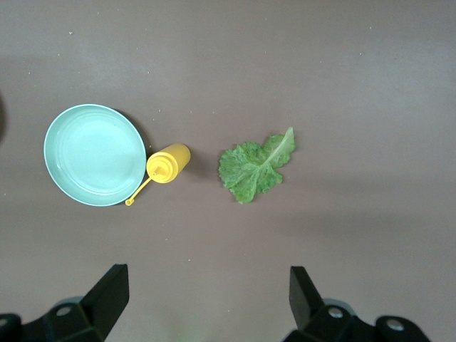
Query: To crop the green lettuce leaf out of this picture while leaving the yellow squeeze bottle near (165, 164) in, which edge, right or left, should the crop come from?
Result: right
Query: Which direction should the yellow squeeze bottle near (165, 164) be nudged, right or left, to bring it sideways toward the green lettuce leaf in the picture?
Result: right
